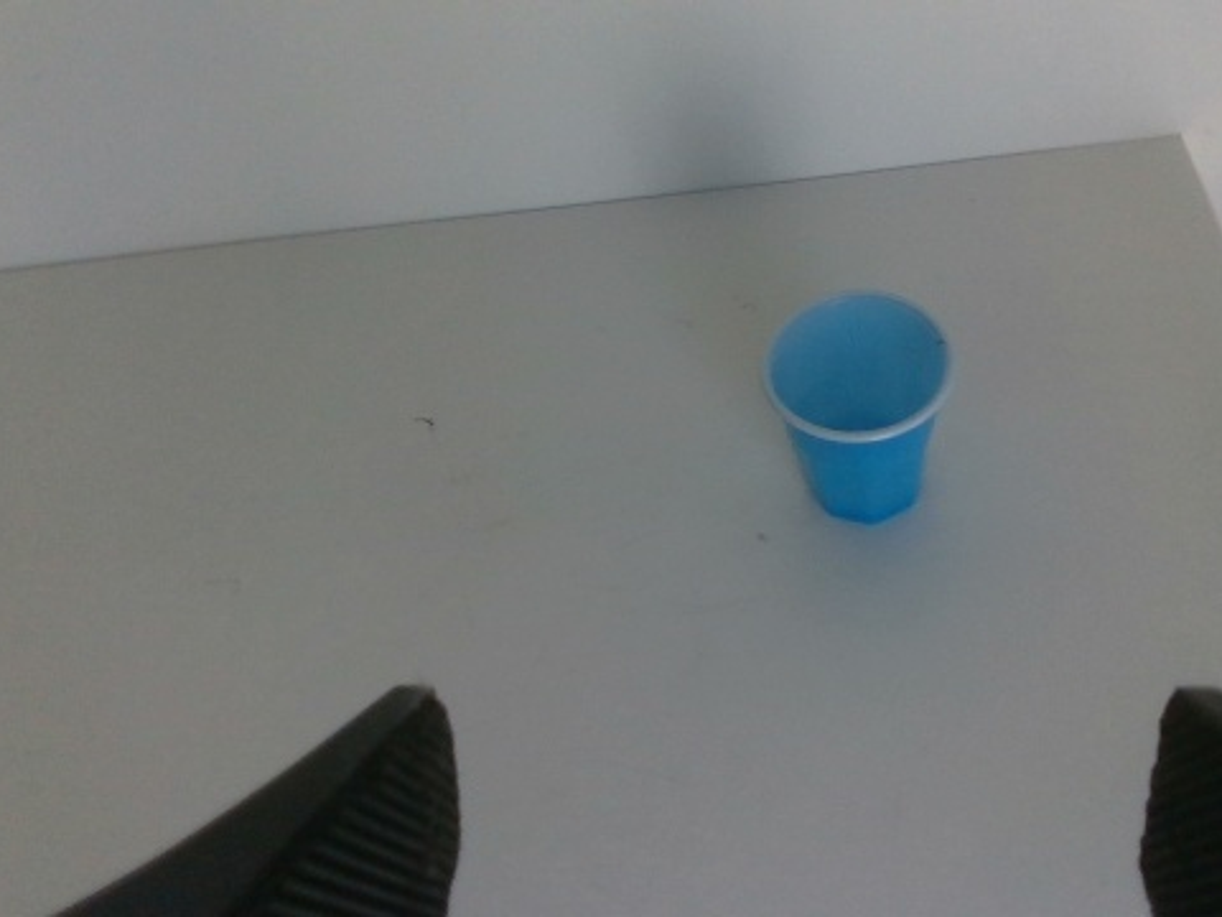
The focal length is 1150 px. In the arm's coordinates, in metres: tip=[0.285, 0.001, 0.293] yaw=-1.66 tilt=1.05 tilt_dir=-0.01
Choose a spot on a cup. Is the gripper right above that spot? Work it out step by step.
Cup: pixel (859, 357)
Where the gripper would land: below the picture
Error right in the picture: about 0.011 m
Error up in the picture: about 0.270 m
Picture right, in the arm's axes = (cos(yaw), sin(yaw)) = (cos(-1.66), sin(-1.66)) = (-0.089, -0.996)
Picture up, in the arm's axes = (-sin(yaw), cos(yaw)) = (0.996, -0.089)
Move = error right * picture right + error up * picture up = 0.011 * (-0.089, -0.996) + 0.270 * (0.996, -0.089) = (0.268, -0.035) m
Goal = tip + move = (0.285, 0.001) + (0.268, -0.035) = (0.553, -0.034) m
Length of the move = sqrt(0.268^2 + (-0.035)^2) = 0.270 m
Lined up (within 0.02 m)? 0.270 >= 0.02, so no
